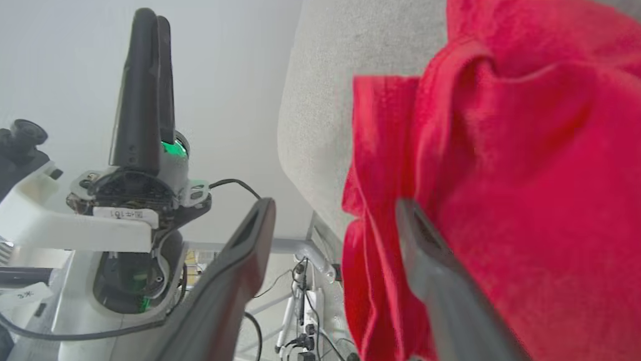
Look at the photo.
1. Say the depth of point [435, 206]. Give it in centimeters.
Maybe 12 centimeters.
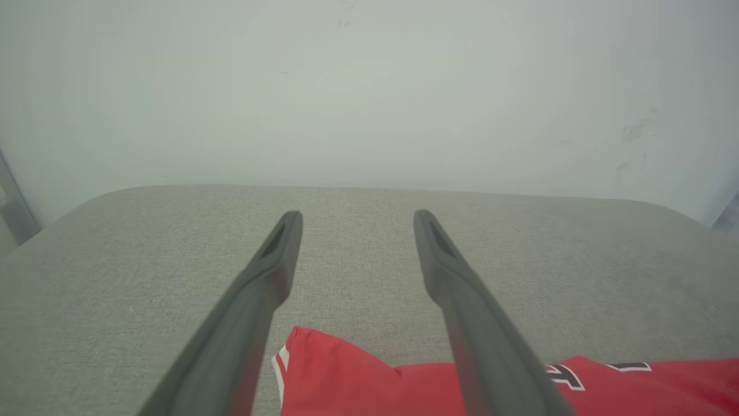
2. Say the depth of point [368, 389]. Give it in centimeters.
Maybe 18 centimeters.
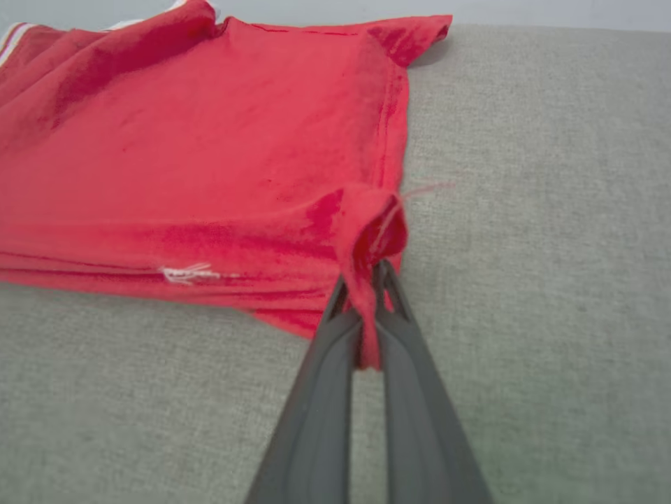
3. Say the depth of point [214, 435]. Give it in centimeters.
Maybe 13 centimeters.
